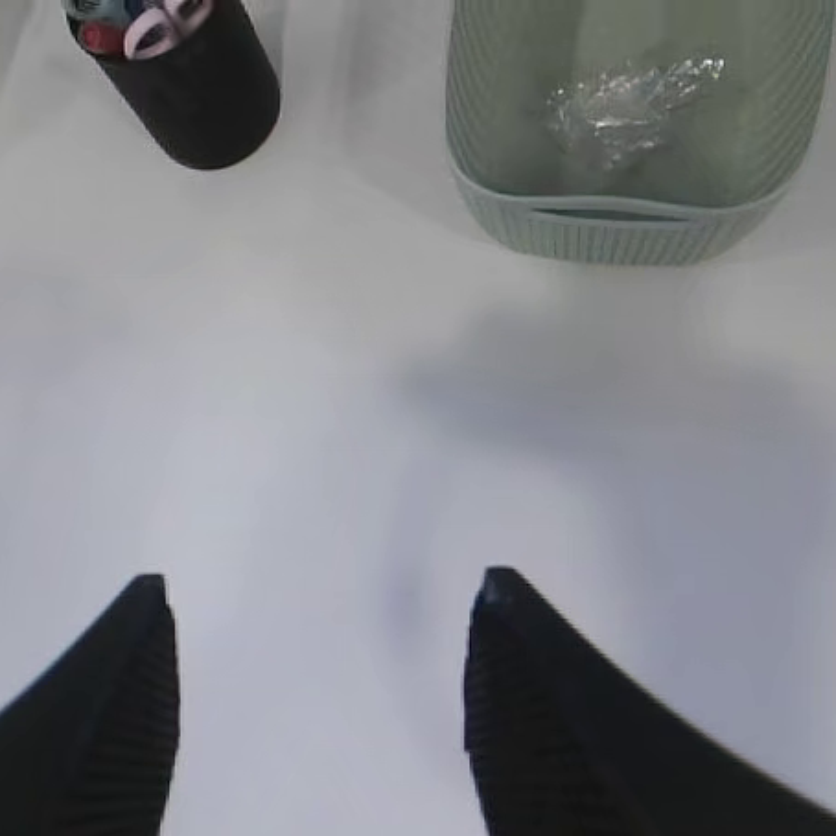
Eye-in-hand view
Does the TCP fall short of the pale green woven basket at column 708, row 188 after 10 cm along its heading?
Yes.
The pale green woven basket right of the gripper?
Yes.
